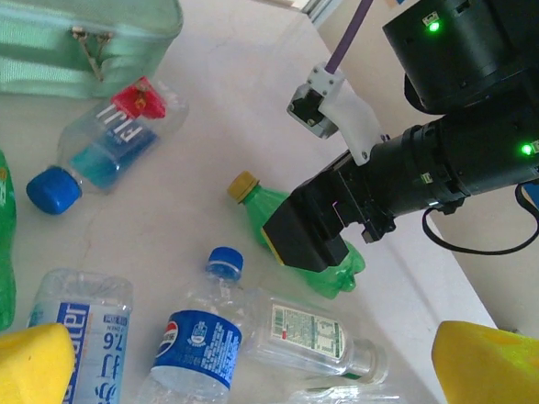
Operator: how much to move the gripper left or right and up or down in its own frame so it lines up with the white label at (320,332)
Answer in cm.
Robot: right: 5.9, then down: 15.0
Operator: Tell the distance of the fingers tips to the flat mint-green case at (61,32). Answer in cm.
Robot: 27.4
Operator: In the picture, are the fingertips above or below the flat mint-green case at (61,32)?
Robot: below
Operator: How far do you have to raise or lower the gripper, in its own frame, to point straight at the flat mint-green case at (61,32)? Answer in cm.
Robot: up: 7.4
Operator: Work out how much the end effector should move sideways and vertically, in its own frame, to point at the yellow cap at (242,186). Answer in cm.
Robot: left: 0.6, then down: 6.3
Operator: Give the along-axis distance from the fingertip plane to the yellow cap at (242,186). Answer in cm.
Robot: 25.6
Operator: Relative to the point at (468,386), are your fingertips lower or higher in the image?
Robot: higher
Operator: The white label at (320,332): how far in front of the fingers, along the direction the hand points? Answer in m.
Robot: 0.154
